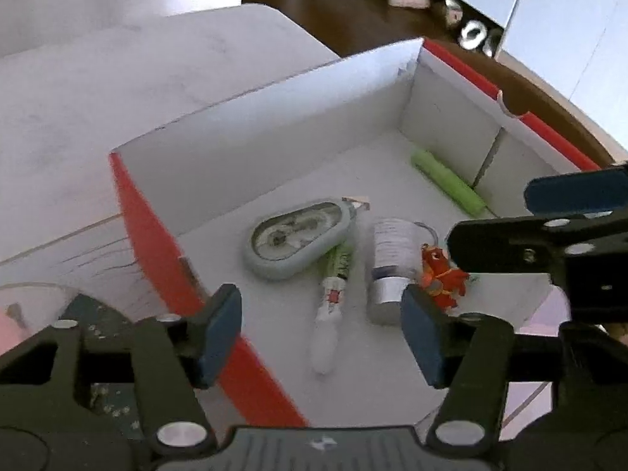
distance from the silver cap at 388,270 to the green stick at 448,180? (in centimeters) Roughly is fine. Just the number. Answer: 13
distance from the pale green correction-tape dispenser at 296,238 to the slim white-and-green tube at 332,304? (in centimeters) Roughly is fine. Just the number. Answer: 5
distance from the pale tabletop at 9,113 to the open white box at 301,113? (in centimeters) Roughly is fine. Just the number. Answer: 30
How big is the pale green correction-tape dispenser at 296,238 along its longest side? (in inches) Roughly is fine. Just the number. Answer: 3
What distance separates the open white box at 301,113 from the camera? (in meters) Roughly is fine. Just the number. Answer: 0.36
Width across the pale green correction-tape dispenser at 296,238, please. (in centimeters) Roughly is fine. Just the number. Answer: 4
